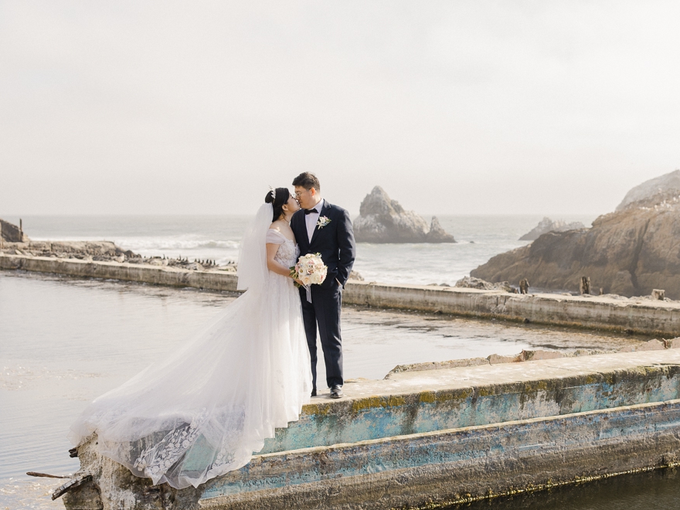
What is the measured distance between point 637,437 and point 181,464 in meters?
3.58

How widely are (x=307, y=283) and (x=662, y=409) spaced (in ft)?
10.6

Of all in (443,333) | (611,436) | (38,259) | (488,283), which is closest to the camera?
(611,436)

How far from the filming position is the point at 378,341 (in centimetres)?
1310

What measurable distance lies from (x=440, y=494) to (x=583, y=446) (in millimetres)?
1271

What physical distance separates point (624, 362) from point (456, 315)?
9.94 metres

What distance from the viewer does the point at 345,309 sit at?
18033mm

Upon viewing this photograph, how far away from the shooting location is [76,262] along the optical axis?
29.2 metres

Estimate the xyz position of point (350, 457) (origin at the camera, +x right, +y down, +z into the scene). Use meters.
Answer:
(0.07, 1.28, 5.20)

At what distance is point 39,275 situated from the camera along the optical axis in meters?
29.2

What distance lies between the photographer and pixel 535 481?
582 cm

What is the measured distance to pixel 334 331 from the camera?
531cm

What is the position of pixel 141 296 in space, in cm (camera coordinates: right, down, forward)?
(-501, 106, 2128)

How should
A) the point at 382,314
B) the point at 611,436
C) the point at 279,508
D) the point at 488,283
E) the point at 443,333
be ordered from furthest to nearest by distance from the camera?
the point at 488,283, the point at 382,314, the point at 443,333, the point at 611,436, the point at 279,508

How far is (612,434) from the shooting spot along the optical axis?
6139mm

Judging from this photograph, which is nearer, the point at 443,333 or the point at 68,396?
the point at 68,396

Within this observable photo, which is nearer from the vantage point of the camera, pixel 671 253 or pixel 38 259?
pixel 38 259

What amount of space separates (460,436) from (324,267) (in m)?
1.56

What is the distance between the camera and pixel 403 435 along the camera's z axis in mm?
5418

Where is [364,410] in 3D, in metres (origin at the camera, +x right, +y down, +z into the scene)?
(0.16, 1.00, 5.27)

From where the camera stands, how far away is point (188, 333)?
14.0 m

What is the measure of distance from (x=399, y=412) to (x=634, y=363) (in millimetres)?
2325

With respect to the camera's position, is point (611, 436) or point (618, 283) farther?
point (618, 283)
